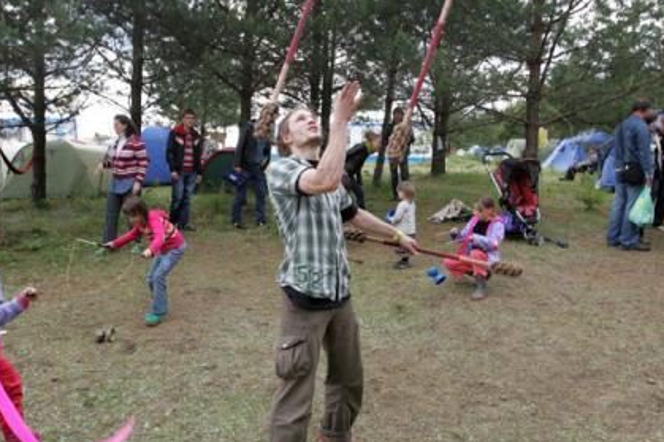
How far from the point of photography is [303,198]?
268cm

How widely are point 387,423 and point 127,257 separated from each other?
197 inches

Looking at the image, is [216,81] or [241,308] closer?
[241,308]

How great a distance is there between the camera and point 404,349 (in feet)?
15.9

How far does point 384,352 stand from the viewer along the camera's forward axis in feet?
15.7

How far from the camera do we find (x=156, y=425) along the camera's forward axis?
352 cm

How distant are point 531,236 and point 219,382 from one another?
592 centimetres

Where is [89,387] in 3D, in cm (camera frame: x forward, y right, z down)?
(398, -169, 116)

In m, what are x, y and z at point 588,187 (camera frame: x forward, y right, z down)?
(14.18, 5.91, -0.78)

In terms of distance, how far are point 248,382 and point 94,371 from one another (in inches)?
46.5

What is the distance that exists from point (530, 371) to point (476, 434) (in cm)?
110

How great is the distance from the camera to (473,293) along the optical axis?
6.14 m

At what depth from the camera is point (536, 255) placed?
7.97 m

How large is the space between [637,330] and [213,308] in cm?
383

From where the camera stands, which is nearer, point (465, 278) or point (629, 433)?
point (629, 433)

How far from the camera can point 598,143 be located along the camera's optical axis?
20.9 metres

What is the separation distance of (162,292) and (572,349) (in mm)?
3525

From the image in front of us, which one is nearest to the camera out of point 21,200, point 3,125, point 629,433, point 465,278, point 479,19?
point 629,433

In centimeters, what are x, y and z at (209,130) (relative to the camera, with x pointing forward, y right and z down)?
(2206, -468, -346)

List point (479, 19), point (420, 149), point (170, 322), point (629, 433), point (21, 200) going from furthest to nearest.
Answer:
point (420, 149) > point (21, 200) > point (479, 19) > point (170, 322) > point (629, 433)

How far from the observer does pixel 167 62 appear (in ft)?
33.3

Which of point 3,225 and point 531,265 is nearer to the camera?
point 531,265

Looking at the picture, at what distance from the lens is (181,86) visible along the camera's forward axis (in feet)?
35.6
